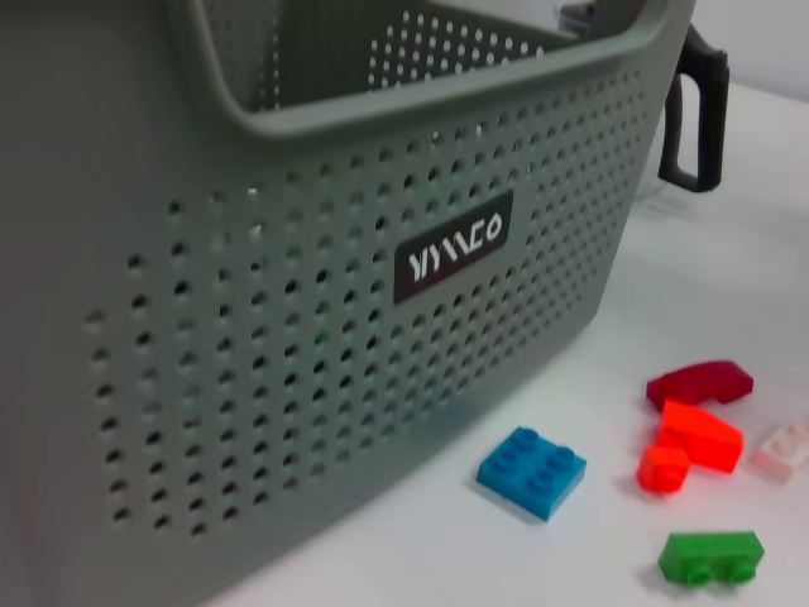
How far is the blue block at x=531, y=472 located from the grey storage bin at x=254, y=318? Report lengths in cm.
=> 14.9 cm.
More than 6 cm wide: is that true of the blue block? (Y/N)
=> N.
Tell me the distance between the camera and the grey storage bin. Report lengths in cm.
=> 19.6 cm.
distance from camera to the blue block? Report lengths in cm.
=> 29.8 cm.
